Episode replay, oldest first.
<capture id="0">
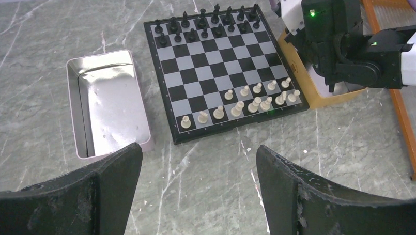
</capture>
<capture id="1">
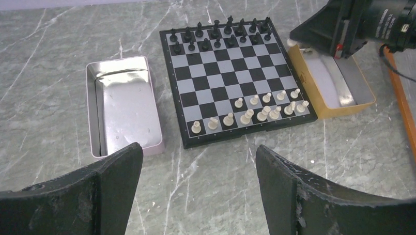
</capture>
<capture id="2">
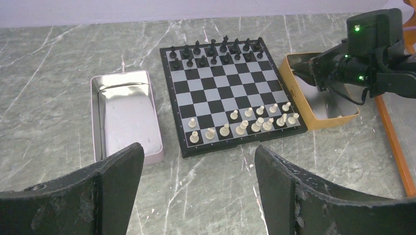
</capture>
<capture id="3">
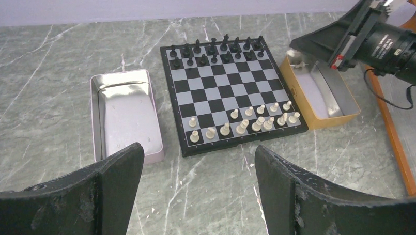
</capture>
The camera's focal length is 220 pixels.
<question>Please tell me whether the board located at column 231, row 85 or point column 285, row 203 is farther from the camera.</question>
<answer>the board located at column 231, row 85</answer>
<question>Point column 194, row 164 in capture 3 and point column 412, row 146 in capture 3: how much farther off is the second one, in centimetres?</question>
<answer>8.0cm</answer>
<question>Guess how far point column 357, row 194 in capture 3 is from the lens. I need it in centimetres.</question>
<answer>7.0cm</answer>
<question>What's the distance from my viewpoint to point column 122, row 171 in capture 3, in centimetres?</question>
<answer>11.0cm</answer>
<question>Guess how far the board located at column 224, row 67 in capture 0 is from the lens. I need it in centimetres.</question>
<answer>46.7cm</answer>
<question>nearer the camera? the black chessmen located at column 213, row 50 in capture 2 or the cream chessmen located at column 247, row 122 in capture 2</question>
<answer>the cream chessmen</answer>
